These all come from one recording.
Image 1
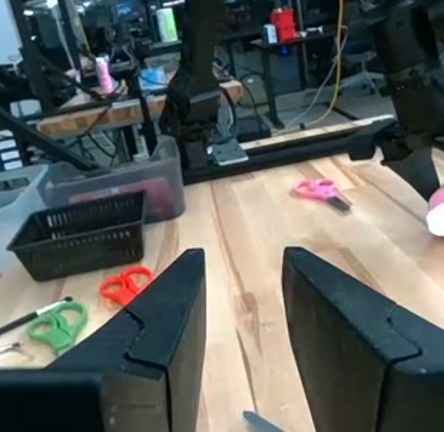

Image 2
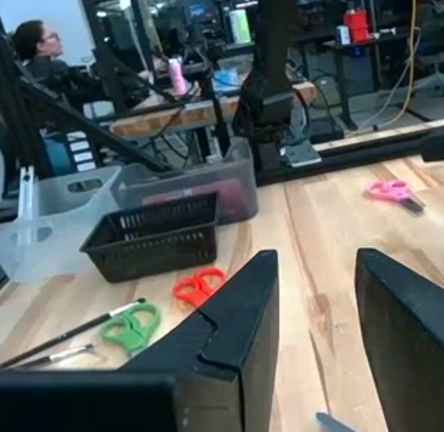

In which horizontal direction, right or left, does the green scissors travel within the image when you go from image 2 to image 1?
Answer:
left
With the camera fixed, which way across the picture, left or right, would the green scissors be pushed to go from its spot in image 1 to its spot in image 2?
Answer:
right
